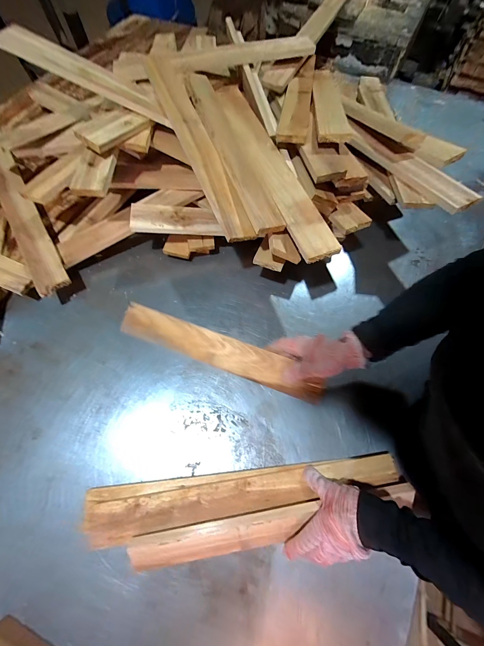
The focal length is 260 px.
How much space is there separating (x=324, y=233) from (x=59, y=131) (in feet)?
2.174

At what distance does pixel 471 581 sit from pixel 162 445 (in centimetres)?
43.6

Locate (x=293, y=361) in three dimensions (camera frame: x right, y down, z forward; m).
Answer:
(0.087, 0.064, 0.432)

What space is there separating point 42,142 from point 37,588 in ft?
2.862

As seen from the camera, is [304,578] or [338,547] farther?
[304,578]

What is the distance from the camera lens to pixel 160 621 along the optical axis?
0.379 meters

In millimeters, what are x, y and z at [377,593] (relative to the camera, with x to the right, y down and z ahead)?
(202, 405, 386)

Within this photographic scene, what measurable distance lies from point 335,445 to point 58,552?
487mm

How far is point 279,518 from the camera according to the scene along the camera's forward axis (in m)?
0.385

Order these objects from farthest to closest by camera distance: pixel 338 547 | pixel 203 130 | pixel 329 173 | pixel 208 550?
pixel 203 130, pixel 329 173, pixel 208 550, pixel 338 547

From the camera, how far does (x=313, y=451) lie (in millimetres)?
466

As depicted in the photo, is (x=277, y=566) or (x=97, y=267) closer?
(x=277, y=566)

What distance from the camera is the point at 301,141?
51.8 centimetres

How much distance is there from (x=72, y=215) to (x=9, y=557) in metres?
0.673

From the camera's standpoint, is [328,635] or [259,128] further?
[259,128]

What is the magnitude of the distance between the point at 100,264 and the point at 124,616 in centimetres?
63.3

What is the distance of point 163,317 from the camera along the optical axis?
478 mm

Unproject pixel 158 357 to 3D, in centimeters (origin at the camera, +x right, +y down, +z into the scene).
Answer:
(-17.0, 7.0, 52.9)

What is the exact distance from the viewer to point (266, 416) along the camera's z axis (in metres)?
0.490

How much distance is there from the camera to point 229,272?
0.605 metres

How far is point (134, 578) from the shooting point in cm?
39.7

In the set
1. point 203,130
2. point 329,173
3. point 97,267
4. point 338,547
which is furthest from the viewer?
point 97,267

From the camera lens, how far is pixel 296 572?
40.0 cm
